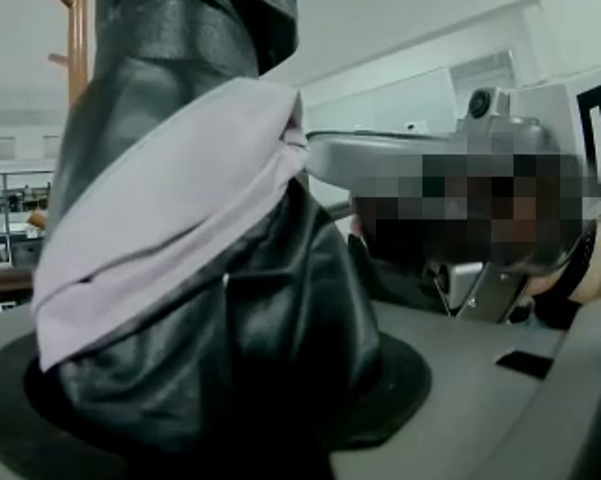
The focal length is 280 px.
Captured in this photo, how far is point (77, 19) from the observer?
0.782 ft

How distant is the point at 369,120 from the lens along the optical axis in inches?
184.59

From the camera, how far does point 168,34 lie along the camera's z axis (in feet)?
0.241

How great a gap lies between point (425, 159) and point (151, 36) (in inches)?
4.83

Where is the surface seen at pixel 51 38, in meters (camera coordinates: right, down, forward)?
(-3.427, -2.731, 2.185)

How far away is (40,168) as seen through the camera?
168.12 inches

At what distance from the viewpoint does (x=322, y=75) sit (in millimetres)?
2856

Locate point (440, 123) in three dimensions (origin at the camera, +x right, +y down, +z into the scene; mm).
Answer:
(2204, -1588, 4115)

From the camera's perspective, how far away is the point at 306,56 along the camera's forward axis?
111.98 inches

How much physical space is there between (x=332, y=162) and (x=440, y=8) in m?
2.910

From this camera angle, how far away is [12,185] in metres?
4.217

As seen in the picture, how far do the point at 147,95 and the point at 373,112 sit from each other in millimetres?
5153

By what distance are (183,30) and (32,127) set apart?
7.079 m

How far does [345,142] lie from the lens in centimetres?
12.8

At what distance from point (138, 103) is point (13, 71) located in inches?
227.85

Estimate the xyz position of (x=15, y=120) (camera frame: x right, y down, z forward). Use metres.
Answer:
(-5.819, -2.136, 3.467)

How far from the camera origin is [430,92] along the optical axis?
158.75 inches
